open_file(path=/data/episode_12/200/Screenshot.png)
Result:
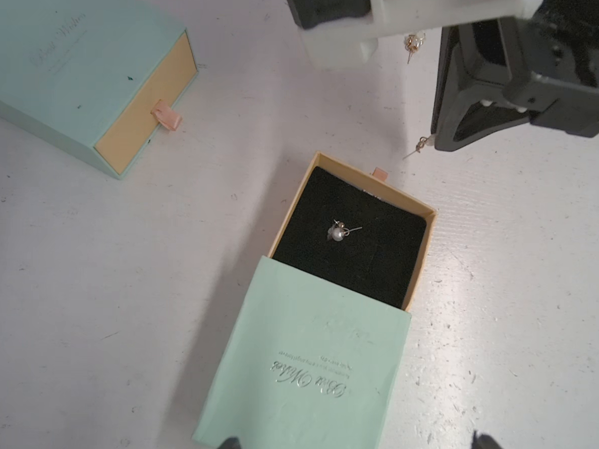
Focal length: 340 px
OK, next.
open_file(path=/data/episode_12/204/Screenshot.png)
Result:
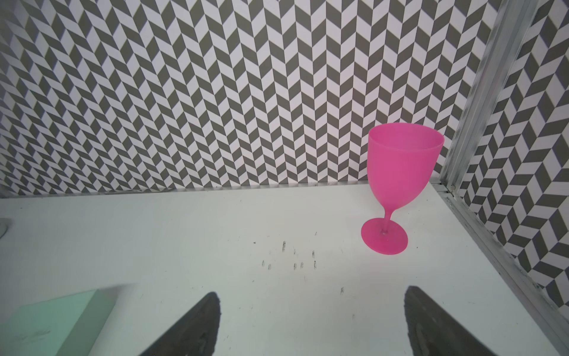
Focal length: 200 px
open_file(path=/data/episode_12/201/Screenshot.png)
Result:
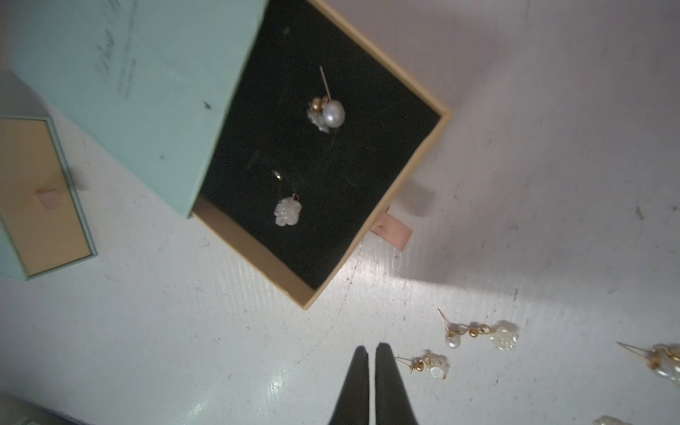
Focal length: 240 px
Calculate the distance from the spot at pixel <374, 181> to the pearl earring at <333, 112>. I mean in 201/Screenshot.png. Estimated: 3.2 centimetres.
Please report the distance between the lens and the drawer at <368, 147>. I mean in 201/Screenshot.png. Depth: 10.2 centimetres.
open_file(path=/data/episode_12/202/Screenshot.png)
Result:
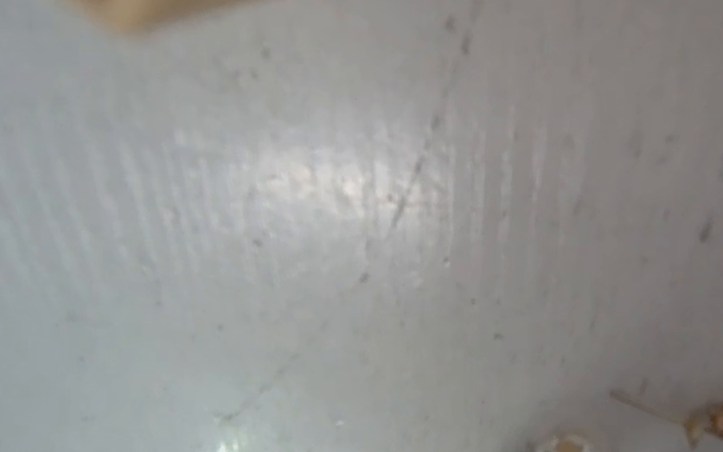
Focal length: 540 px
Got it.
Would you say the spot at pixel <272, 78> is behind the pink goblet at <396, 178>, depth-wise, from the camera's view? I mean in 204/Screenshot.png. Yes
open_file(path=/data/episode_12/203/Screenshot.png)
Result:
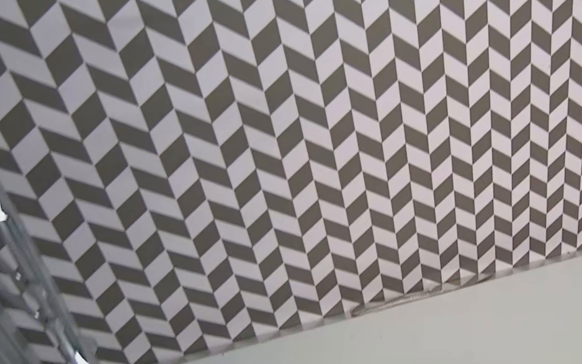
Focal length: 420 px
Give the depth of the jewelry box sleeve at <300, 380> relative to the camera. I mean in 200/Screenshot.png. 17.1 centimetres, roughly.
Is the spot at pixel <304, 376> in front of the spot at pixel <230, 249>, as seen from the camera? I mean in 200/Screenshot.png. Yes
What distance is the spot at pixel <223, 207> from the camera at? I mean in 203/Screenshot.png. Roughly 46.3 centimetres.
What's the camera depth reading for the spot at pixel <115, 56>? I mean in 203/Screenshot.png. Approximately 41.9 centimetres.
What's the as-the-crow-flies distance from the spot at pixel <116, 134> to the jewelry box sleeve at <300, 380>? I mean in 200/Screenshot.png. Around 15.8 centimetres, point to point.
